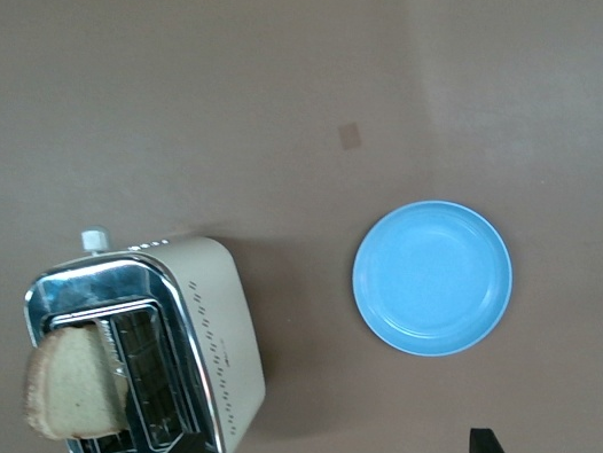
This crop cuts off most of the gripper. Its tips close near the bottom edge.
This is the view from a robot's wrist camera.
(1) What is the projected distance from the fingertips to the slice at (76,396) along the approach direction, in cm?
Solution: 22.1
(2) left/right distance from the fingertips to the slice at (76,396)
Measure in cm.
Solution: 25.0 left
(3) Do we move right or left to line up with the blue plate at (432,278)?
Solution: right
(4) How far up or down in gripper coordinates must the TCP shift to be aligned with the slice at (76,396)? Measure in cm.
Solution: 6.8 down
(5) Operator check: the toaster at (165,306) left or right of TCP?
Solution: left
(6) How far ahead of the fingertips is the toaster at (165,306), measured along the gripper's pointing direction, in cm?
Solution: 24.2
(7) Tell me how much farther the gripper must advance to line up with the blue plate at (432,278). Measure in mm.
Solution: 411
